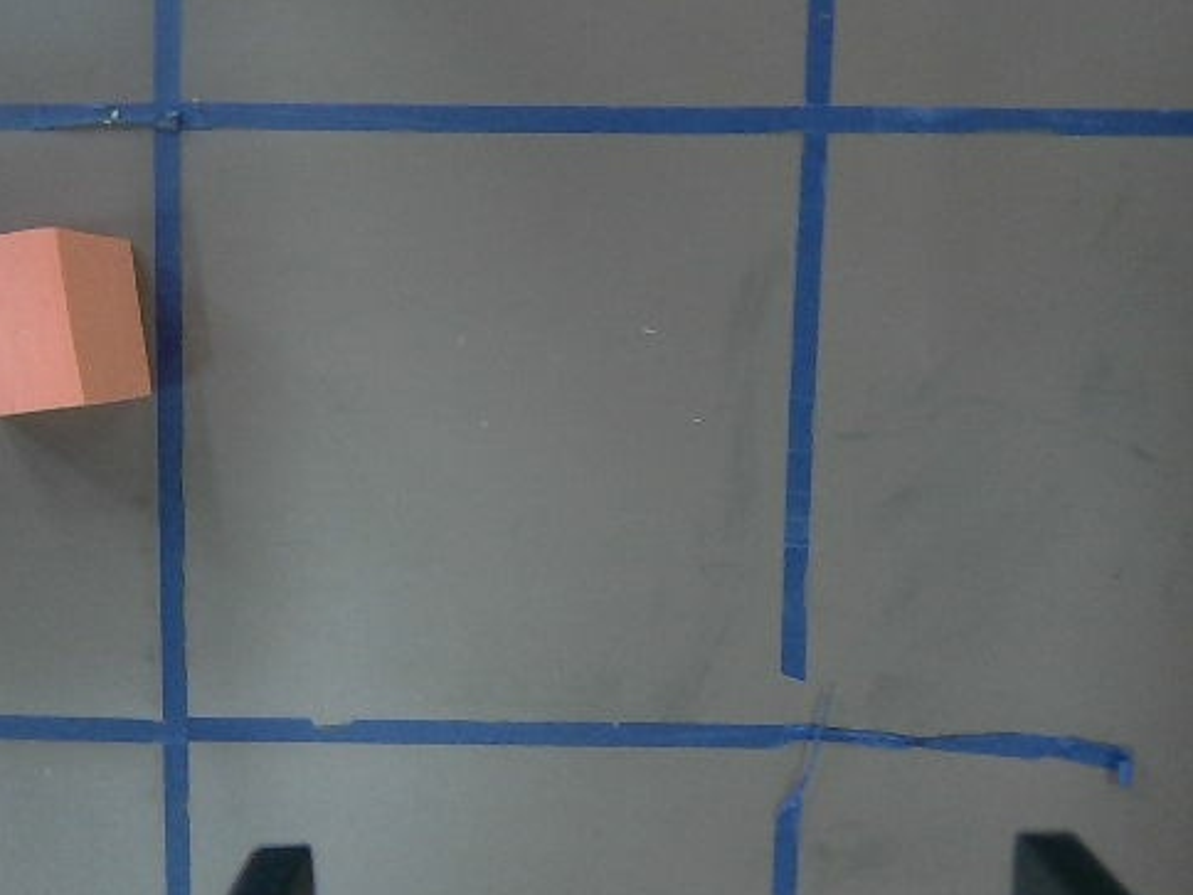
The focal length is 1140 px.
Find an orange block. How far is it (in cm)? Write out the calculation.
Position in the image: (11, 324)
Edge pixels: (3, 236), (26, 409)
Span in the image = sqrt((26 - 3)^2 + (409 - 236)^2) = 175 px
Physical span ≈ 5.7 cm
Distance from the camera = focal length * physical span / span in the image = 1140 * 5.7 / 175 = 37.1 cm
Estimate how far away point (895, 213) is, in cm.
42.8
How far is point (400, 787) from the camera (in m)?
0.455
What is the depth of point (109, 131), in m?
0.429
